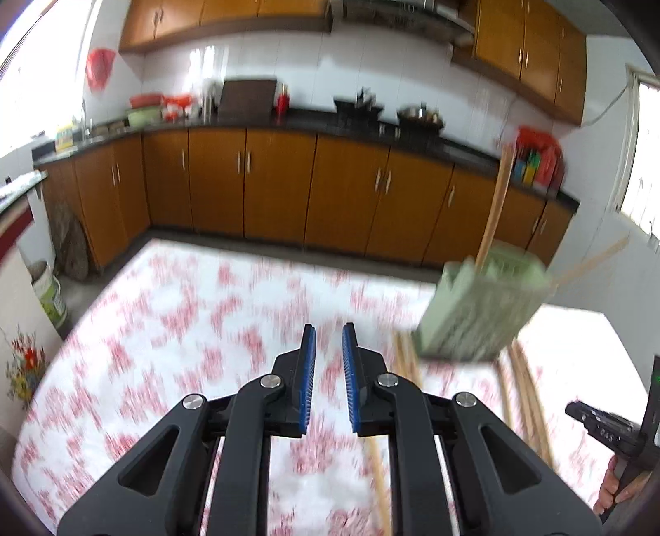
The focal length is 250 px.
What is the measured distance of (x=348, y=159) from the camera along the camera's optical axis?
120.4cm

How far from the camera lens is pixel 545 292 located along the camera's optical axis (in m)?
0.194

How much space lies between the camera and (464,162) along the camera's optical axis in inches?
45.60

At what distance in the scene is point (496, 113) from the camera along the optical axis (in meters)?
1.365

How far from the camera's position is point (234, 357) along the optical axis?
0.244 metres

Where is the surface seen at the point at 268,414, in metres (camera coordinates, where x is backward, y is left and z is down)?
(-0.065, 0.018, 0.043)

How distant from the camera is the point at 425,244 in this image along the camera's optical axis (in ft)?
4.810

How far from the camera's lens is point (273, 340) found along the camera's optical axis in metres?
0.273

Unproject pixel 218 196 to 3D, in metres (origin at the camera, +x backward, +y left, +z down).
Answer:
(-1.342, 0.648, -0.419)

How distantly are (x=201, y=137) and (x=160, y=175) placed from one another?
392 millimetres

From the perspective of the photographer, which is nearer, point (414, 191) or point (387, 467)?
point (387, 467)

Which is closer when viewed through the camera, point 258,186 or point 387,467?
point 387,467

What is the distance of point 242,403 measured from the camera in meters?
0.064

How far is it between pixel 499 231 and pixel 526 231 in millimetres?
242

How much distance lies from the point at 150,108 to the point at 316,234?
1.586 m

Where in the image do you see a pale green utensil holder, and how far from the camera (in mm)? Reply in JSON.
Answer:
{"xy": [482, 309], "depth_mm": 215}

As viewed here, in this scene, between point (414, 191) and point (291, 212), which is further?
point (291, 212)

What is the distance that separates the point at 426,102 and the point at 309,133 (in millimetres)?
970
